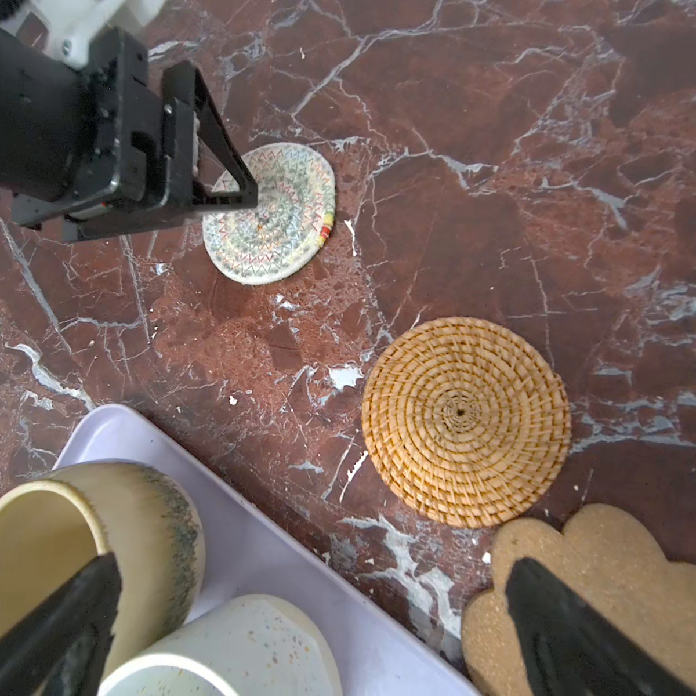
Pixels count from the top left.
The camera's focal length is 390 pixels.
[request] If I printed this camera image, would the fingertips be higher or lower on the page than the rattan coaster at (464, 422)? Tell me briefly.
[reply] In the camera image, the fingertips appear lower than the rattan coaster at (464, 422).
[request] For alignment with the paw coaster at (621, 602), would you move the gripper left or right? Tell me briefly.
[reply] From what I can see, right.
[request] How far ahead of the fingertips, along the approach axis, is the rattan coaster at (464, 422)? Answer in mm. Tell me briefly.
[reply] 115 millimetres along the approach axis.
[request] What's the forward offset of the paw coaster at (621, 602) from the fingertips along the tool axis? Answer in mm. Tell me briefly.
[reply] The paw coaster at (621, 602): 49 millimetres.
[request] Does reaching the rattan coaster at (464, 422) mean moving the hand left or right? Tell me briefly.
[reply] For the rattan coaster at (464, 422), it's right.
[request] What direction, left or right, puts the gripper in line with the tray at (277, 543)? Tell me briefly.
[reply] From what I can see, left.
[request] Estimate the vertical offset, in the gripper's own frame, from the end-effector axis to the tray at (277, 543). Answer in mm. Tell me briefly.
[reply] Move the gripper 112 millimetres down.
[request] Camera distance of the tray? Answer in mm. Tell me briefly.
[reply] Roughly 231 millimetres from the viewpoint.
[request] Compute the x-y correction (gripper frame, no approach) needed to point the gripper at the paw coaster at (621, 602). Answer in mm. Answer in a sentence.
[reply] It's 146 millimetres right and 90 millimetres down in the gripper's frame.
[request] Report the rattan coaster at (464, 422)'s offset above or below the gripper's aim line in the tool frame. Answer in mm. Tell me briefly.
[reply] You'd move 44 millimetres down.
